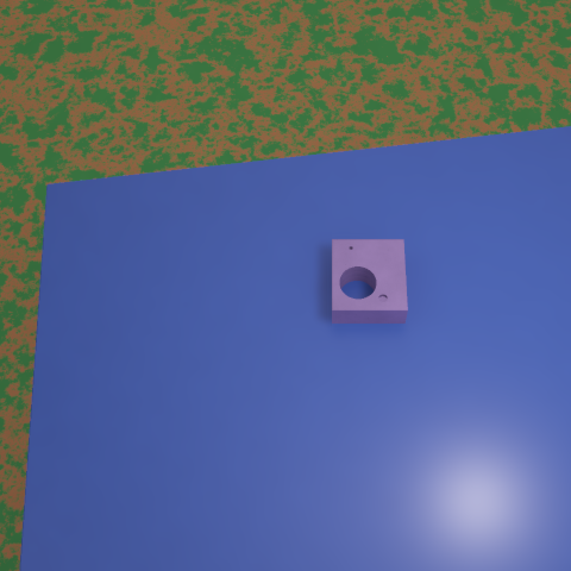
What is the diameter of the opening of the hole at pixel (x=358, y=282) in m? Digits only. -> 0.046
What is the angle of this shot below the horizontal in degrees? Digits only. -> 61
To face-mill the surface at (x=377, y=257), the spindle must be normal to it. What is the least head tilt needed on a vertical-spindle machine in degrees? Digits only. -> 0
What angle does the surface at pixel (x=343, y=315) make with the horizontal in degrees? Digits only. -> 88
